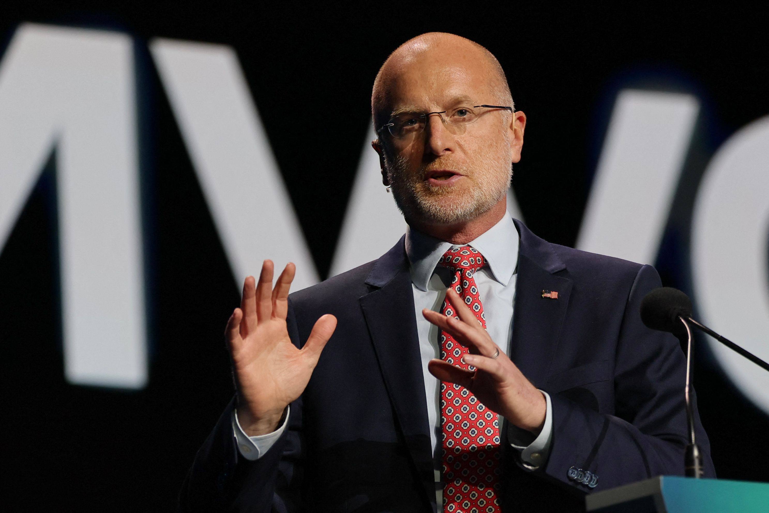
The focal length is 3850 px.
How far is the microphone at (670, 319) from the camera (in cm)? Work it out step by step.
Edge pixels: (673, 287), (686, 476)
Actual span parallel to the image plane ≈ 17.7 cm
Apparent span = √((686 - 673)² + (476 - 287)²) = 189 px
Distance from the camera = focal length × actual span / apparent span = 3850 × 17.7 / 189 = 360.6 cm
